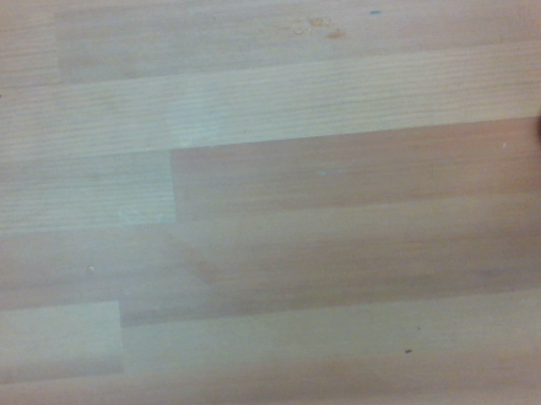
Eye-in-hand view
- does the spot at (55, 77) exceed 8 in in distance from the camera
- yes
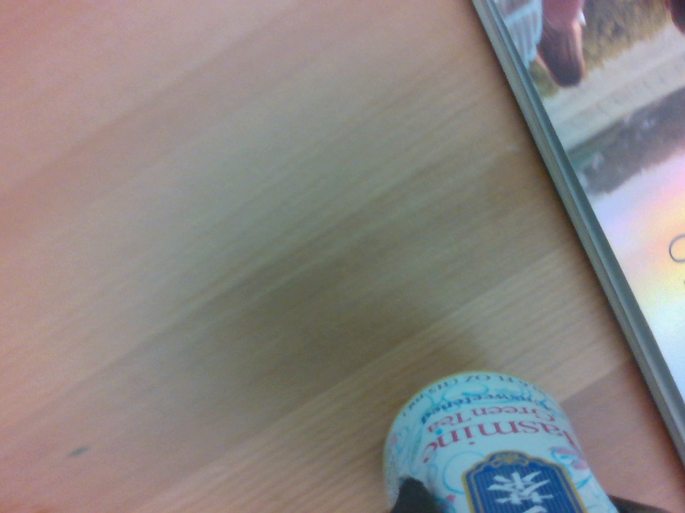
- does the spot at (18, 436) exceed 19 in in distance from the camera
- no
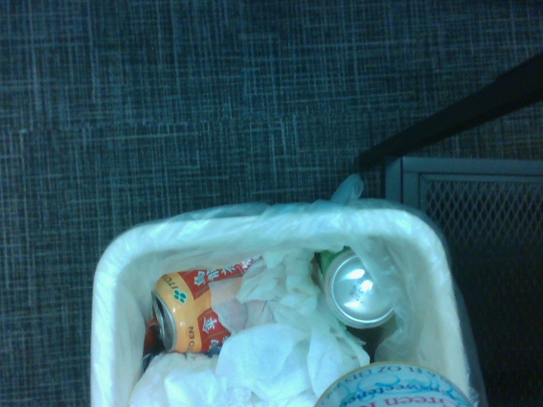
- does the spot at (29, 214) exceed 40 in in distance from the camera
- no
